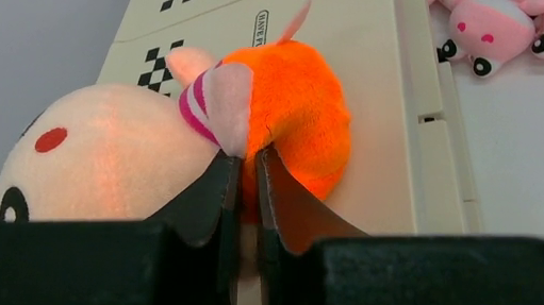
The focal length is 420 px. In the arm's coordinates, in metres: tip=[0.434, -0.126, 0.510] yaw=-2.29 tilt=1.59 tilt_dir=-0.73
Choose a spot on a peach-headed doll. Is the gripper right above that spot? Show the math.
Peach-headed doll: pixel (282, 108)
Spot straight below the gripper: (248, 151)
Gap right in the image ≈ 0.017 m
Gap up in the image ≈ 0.007 m
Image right, in the arm's axes = (cos(yaw), sin(yaw)) = (cos(-2.29), sin(-2.29)) = (-0.659, -0.752)
Image up, in the arm's axes = (-sin(yaw), cos(yaw)) = (0.752, -0.659)
Move = gap right × image right + gap up × image up = 0.017 × (-0.659, -0.752) + 0.007 × (0.752, -0.659) = (-0.006, -0.017) m
Goal = tip + move = (0.434, -0.126) + (-0.006, -0.017) = (0.428, -0.143) m
Length of the move = √((-0.006)² + (-0.017)²) = 0.018 m
Lined up (within 0.02 m)? 0.018 < 0.02, so yes
